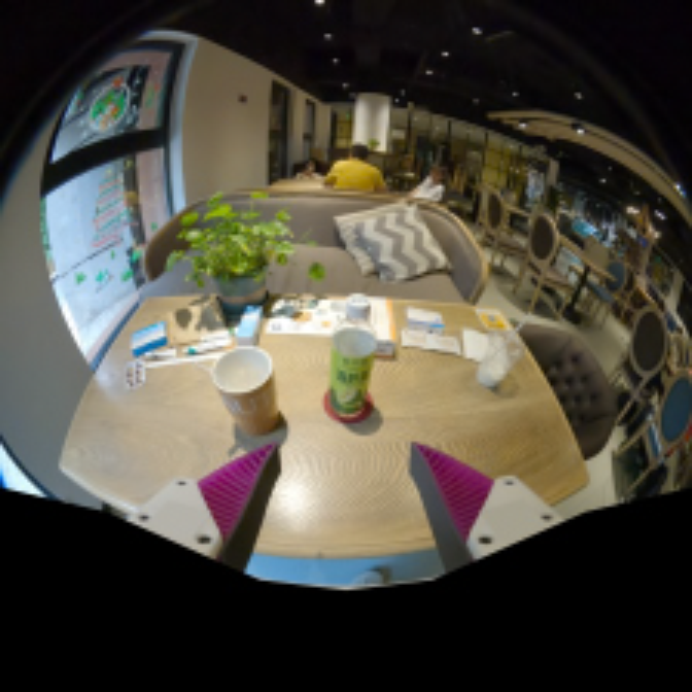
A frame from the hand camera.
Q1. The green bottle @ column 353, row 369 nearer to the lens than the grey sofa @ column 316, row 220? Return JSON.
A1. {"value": true}

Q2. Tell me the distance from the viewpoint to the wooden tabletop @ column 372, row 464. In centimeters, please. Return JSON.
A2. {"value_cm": 39.3}

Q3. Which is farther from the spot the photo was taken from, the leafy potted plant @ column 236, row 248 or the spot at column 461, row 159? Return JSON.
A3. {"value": "spot at column 461, row 159"}

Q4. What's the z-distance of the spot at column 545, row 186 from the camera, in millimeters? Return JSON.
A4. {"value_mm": 4190}

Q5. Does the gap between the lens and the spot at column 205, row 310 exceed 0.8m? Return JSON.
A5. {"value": false}

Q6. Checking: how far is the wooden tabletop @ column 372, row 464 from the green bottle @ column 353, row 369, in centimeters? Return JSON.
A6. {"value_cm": 15.9}

